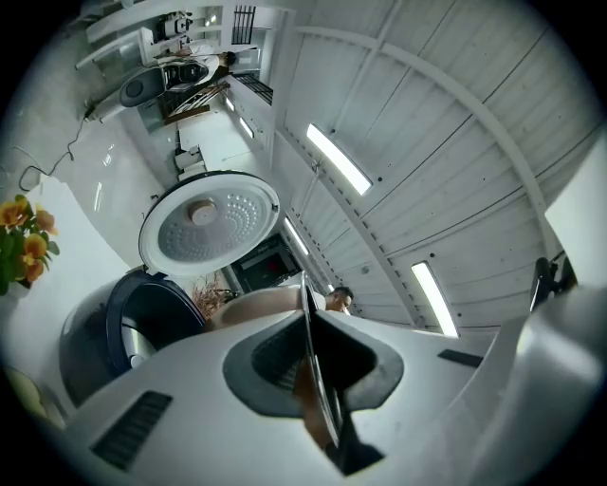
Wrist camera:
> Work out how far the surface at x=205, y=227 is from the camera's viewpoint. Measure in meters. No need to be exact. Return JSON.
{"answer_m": 0.21}
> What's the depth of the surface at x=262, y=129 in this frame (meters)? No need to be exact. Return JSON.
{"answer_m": 3.40}
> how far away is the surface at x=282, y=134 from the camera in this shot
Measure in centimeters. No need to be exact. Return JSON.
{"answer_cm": 256}
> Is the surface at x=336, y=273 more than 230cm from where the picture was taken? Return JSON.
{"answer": true}
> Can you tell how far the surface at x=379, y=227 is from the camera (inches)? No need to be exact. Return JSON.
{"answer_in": 79}
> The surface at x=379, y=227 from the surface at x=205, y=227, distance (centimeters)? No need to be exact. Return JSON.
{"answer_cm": 219}
